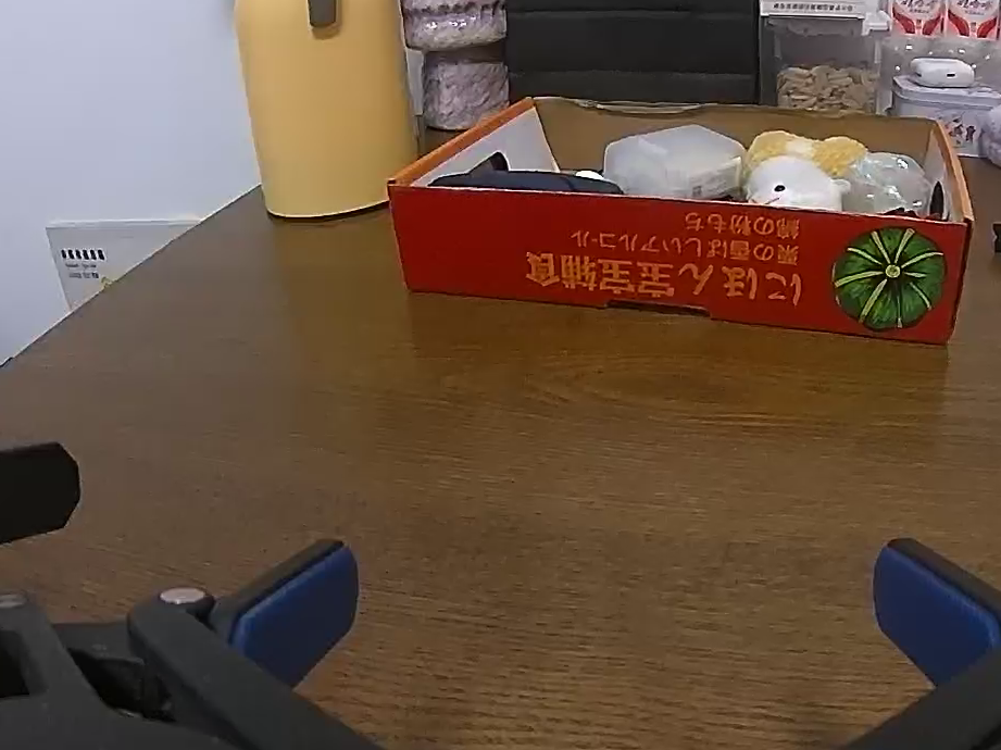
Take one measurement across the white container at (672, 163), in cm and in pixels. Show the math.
Actual size: about 9.4 cm
Edges: (603, 161), (740, 161)
Size in pixels = 740 - 603 = 137 px
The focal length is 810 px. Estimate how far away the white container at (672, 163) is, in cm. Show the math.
Distance = focal length * actual size / size in pixels = 810 * 9.4 / 137 = 55.6 cm
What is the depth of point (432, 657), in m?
0.251
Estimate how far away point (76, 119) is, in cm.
106.2
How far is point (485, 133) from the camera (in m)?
0.562
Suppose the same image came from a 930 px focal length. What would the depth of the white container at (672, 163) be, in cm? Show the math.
Distance = focal length * actual size / size in pixels = 930 * 9.4 / 137 = 63.8 cm
